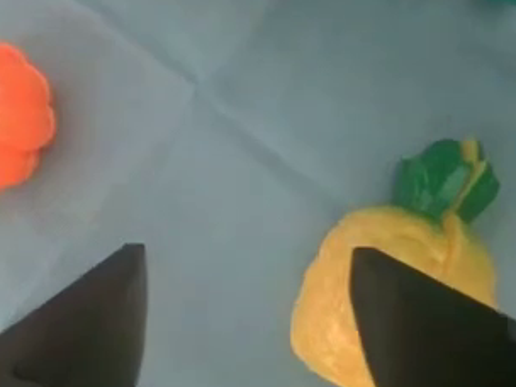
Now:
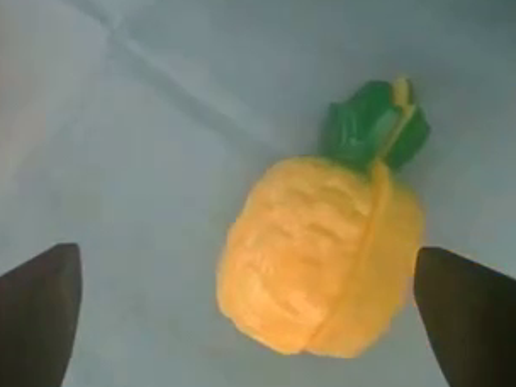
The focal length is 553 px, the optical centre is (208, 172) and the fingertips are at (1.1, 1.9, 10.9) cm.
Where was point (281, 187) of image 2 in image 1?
[356, 233]
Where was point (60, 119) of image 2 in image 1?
[143, 165]
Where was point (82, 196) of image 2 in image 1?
[159, 236]
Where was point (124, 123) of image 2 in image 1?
[203, 171]
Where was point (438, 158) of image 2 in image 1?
[505, 215]
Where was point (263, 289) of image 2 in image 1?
[340, 330]
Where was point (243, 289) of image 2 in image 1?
[319, 330]
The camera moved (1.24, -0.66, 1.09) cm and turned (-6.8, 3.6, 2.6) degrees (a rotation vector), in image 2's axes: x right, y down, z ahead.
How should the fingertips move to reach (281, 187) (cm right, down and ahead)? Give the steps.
In image 1: (356, 233)
Lens distortion: small
With the camera's turn undone = (356, 233) rotated by (6.8, -3.6, -2.6) degrees = (320, 161)
Disparity in x = 320 − 281 = 39 px
Pixels from centre = 320 − 208 = 112 px
Depth = (focal length × move right − pixels from centre × move ahead) ÷ disparity = (553 × 1.24 − 112 × 1.09) ÷ 39 = (685.72 − 122.08) ÷ 39 = 563.64 ÷ 39 = 14.5 cm
Right of the camera = (x − centre x) × depth ÷ focal length = (281 − 208) × 14.5 ÷ 553 = 1.9 cm
Down from the camera = (y − centre y) × depth ÷ focal length = (187 − 172) × 14.5 ÷ 553 = 0.4 cm
Offset = (right, down, depth) − fingertips = (1.9, 0.4, 14.5) − (1.1, 1.9, 10.9) = (0.8, -1.5, 3.6) cm
Would the fingertips close on that exact spot? no
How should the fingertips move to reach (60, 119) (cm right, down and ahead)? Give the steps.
In image 1: (143, 165)
Lens distortion: small
With the camera's turn undone = (143, 165) rotated by (6.8, -3.6, -2.6) degrees = (105, 102)
Disparity in x = 105 − 60 = 45 px
Pixels from centre = 105 − 208 = -103 px
Depth = (focal length × move right − pixels from centre × move ahead) ÷ disparity = (553 × 1.24 − (-103) × 1.09) ÷ 45 = (685.72 − (-112.27)) ÷ 45 = 797.99 ÷ 45 = 17.7 cm
Right of the camera = (x − centre x) × depth ÷ focal length = (60 − 208) × 17.7 ÷ 553 = -4.7 cm
Down from the camera = (y − centre y) × depth ÷ focal length = (119 − 172) × 17.7 ÷ 553 = -1.7 cm
Offset = (right, down, depth) − fingertips = (-4.7, -1.7, 17.7) − (1.1, 1.9, 10.9) = (-5.8, -3.6, 6.8) cm
Would the fingertips close on that exact spot? no
